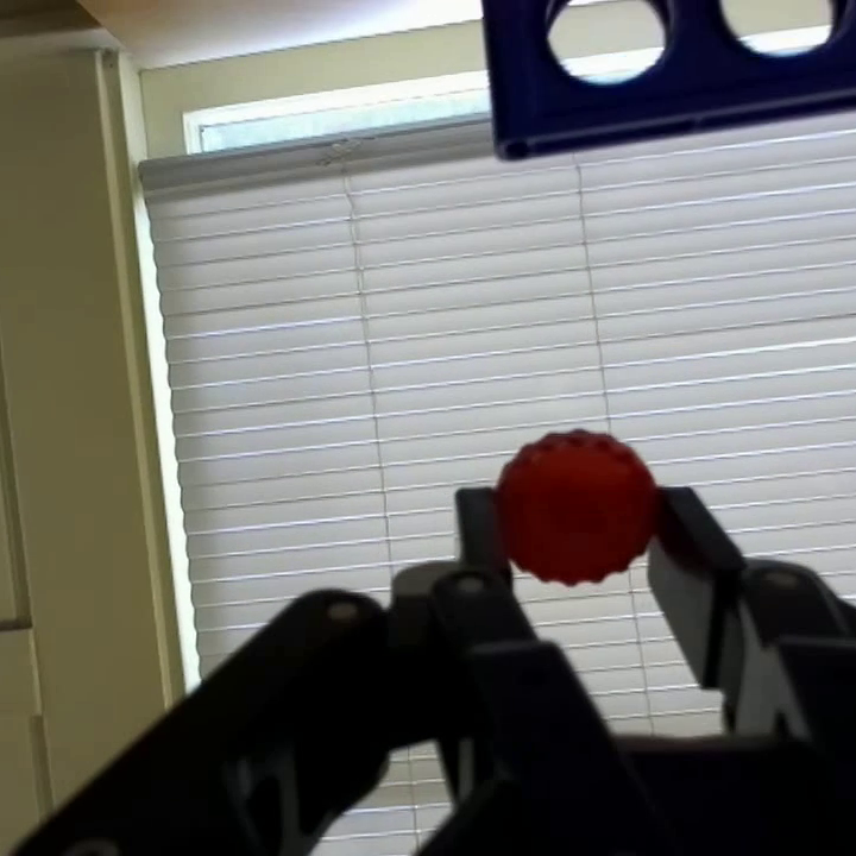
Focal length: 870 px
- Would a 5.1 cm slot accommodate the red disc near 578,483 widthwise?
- yes
